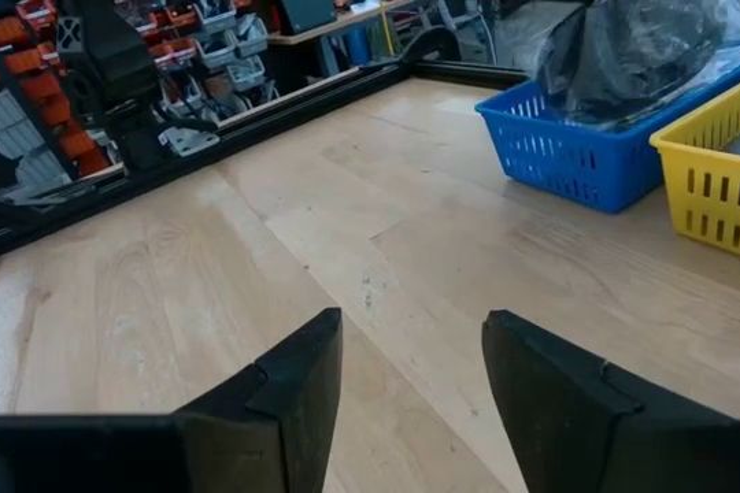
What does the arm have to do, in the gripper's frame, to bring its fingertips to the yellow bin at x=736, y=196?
0.149 m right, then 0.010 m up, then 0.092 m forward.
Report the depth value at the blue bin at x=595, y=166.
0.243 m.
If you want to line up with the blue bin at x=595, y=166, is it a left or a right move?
Right.
